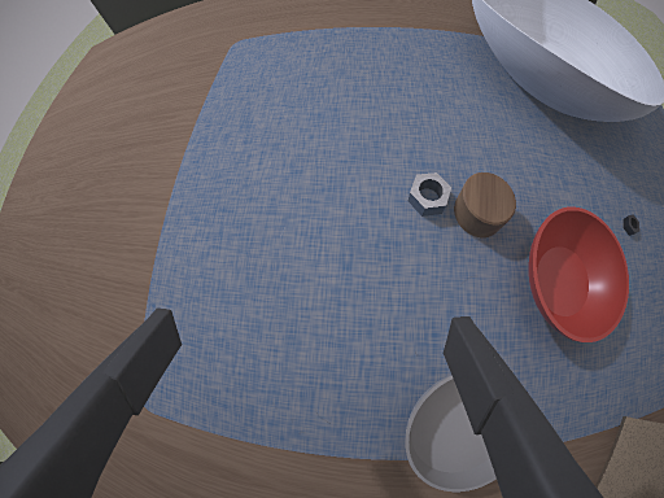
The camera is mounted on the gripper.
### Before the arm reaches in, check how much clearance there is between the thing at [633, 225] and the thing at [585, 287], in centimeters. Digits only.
5.7

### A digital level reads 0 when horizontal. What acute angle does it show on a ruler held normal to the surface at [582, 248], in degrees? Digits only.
44

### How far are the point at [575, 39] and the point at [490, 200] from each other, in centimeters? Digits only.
31.4

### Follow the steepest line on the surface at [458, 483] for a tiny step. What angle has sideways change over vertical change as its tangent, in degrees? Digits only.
12

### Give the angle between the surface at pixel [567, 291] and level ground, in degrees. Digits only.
0

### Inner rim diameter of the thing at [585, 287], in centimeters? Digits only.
8.4

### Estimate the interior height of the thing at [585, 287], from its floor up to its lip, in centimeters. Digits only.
2.8

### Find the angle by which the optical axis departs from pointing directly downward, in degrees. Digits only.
19

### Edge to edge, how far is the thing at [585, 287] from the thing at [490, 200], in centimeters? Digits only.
1.9

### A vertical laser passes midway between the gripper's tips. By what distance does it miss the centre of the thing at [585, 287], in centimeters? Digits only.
16.7

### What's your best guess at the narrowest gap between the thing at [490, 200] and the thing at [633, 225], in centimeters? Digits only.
13.3

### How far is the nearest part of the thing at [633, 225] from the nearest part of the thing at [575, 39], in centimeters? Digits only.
8.4

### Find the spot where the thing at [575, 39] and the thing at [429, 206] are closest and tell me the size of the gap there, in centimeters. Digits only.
12.8

